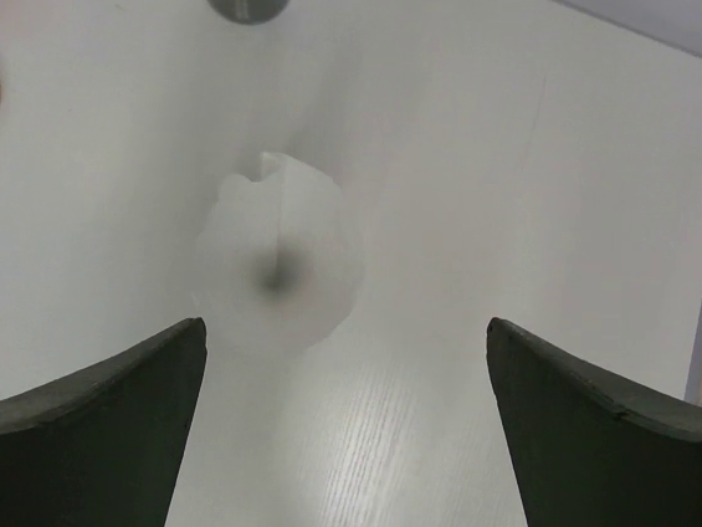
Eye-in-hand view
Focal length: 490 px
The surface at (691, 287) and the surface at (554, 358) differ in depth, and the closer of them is the surface at (554, 358).
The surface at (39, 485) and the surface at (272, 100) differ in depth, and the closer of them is the surface at (39, 485).
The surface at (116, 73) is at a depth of 18.1 inches.
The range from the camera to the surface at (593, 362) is 18.4 inches.
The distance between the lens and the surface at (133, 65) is 18.2 inches.
